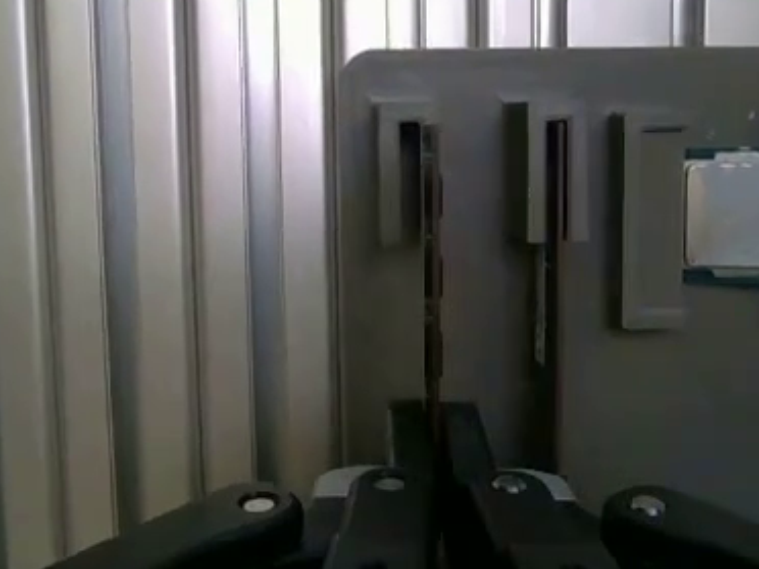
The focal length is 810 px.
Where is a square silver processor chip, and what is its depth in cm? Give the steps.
Location: (745, 196)
Edge pixels: (747, 151), (747, 274)
Apparent size = 274 - 151 = 123 px
Physical size: about 3.3 cm
Distance from the camera = focal length * physical size / apparent size = 810 * 3.3 / 123 = 21.7 cm
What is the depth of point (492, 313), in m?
0.218
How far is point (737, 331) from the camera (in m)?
0.223
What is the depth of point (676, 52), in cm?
21.6
